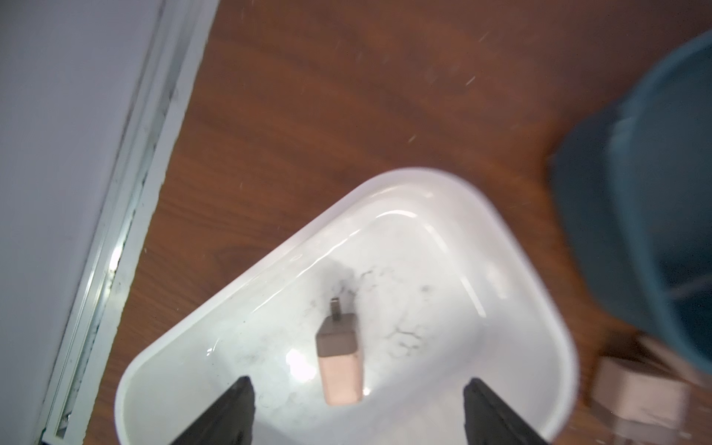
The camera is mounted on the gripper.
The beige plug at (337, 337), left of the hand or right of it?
left
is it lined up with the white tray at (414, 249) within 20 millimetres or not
no
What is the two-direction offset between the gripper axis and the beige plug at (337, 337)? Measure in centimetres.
1 centimetre to the left, 4 centimetres down
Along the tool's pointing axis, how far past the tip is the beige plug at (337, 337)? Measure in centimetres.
around 6 centimetres
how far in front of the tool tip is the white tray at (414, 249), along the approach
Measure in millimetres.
around 102 millimetres
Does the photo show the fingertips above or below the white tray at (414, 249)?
below
